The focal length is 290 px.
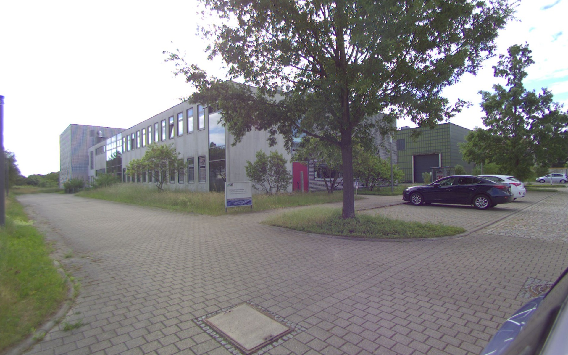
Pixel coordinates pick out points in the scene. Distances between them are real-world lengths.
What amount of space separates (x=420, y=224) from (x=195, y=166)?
19016 millimetres

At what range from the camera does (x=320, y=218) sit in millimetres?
8477

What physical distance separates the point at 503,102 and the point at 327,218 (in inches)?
1118

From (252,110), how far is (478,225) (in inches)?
281

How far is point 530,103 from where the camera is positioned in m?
26.3

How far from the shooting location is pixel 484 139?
27312 millimetres

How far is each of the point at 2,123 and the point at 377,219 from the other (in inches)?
390

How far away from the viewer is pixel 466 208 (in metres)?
12.3

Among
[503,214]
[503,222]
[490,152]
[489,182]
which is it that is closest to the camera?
[503,222]

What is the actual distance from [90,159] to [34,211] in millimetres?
42792

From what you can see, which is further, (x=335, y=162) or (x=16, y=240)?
(x=335, y=162)

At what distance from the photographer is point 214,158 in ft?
84.8

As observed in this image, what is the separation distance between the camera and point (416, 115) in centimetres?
776

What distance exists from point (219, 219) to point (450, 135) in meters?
52.0

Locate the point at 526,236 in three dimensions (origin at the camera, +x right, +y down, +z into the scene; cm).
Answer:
(568, 139, 676)

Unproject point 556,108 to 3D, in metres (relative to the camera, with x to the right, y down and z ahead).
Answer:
(23.56, -5.39, 25.09)

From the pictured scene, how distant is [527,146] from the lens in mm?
25711

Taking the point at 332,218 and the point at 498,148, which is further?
the point at 498,148

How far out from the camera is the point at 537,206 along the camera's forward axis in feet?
43.1

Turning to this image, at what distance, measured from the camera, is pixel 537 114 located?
26206mm

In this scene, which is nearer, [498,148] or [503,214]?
[503,214]

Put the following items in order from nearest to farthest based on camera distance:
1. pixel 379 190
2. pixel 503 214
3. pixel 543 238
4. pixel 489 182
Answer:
pixel 543 238
pixel 503 214
pixel 489 182
pixel 379 190

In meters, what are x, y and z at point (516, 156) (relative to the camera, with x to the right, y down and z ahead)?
(22.89, -1.63, 28.41)
